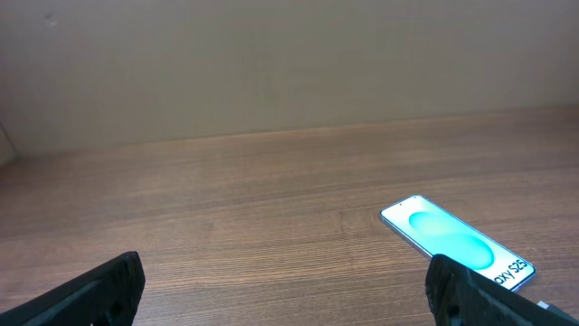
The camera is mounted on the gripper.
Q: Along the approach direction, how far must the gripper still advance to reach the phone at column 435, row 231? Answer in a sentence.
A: Counting only the direction the gripper points, the phone at column 435, row 231 is ahead of the jaw tips by 0.195 meters.
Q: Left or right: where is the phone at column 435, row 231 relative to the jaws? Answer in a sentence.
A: The side of the gripper that the phone at column 435, row 231 is on is the right.
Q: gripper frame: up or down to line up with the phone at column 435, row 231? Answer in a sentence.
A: In the tool frame, the vertical direction toward the phone at column 435, row 231 is down.
